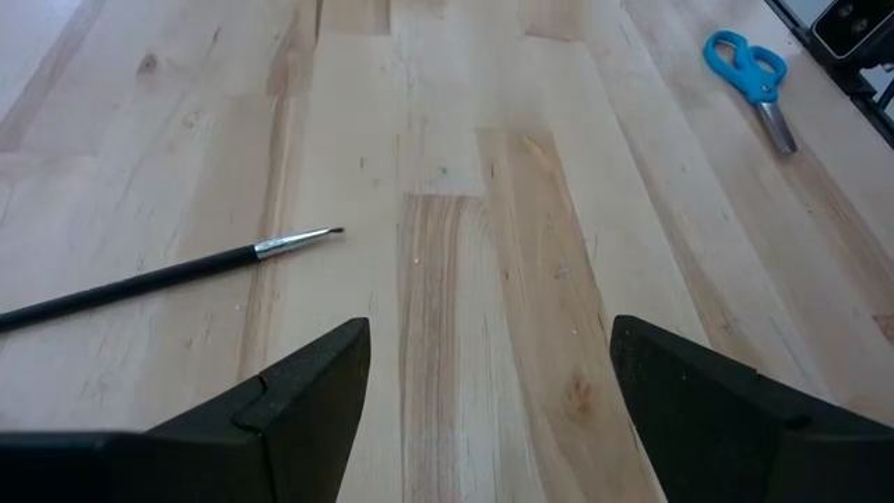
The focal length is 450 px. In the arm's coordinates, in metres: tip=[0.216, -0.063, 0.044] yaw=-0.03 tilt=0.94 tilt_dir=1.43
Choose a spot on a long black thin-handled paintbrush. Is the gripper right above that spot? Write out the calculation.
Long black thin-handled paintbrush: pixel (246, 256)
Spot straight below the gripper: (455, 402)
Error right in the picture ≈ -0.082 m
Error up in the picture ≈ 0.052 m
Picture right, in the arm's axes = (cos(yaw), sin(yaw)) = (cos(-0.03), sin(-0.03)) = (1.000, -0.030)
Picture up, in the arm's axes = (-sin(yaw), cos(yaw)) = (0.030, 1.000)
Move = error right × picture right + error up × picture up = -0.082 × (1.000, -0.030) + 0.052 × (0.030, 1.000) = (-0.080, 0.054) m
Goal = tip + move = (0.216, -0.063) + (-0.080, 0.054) = (0.136, -0.009) m
Length of the move = √((-0.080)² + 0.054²) = 0.097 m
Lined up (within 0.02 m)? 0.097 ≥ 0.02, so no
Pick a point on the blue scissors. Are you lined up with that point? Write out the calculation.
Blue scissors: pixel (756, 81)
Spot straight below the gripper: (455, 402)
Error right in the picture ≈ 0.199 m
Error up in the picture ≈ 0.209 m
Picture right, in the arm's axes = (cos(yaw), sin(yaw)) = (cos(-0.03), sin(-0.03)) = (1.000, -0.030)
Picture up, in the arm's axes = (-sin(yaw), cos(yaw)) = (0.030, 1.000)
Move = error right × picture right + error up × picture up = 0.199 × (1.000, -0.030) + 0.209 × (0.030, 1.000) = (0.205, 0.203) m
Goal = tip + move = (0.216, -0.063) + (0.205, 0.203) = (0.421, 0.140) m
Length of the move = √(0.205² + 0.203²) = 0.289 m
Lined up (within 0.02 m)? 0.289 ≥ 0.02, so no
